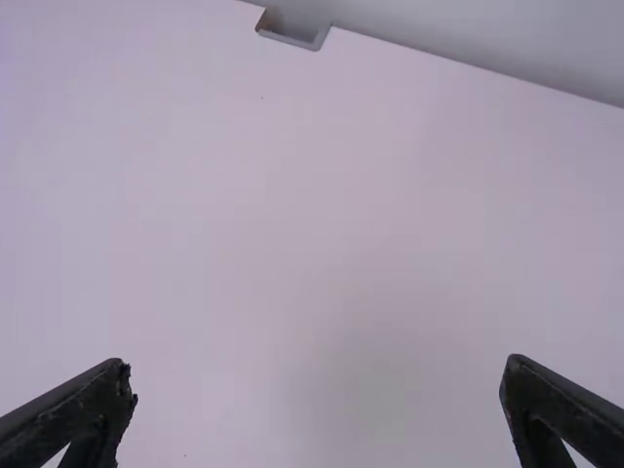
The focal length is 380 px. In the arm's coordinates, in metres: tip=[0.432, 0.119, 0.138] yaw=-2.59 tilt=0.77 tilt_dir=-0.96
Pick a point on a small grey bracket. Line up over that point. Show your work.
Small grey bracket: at (274, 26)
Where the gripper would land: (332, 369)
Error right in the image ~ -0.046 m
Error up in the image ~ 0.301 m
Image right, in the arm's axes = (cos(yaw), sin(yaw)) = (cos(-2.59), sin(-2.59)) = (-0.852, -0.524)
Image up, in the arm's axes = (-sin(yaw), cos(yaw)) = (0.524, -0.852)
Move = error right * image right + error up * image up = -0.046 * (-0.852, -0.524) + 0.301 * (0.524, -0.852) = (0.197, -0.232) m
Target = tip + move = (0.432, 0.119) + (0.197, -0.232) = (0.629, -0.113) m
Length of the move = sqrt(0.197**2 + (-0.232)**2) = 0.304 m
Already lined up (within 0.02 m)? 0.304 >= 0.02, so no
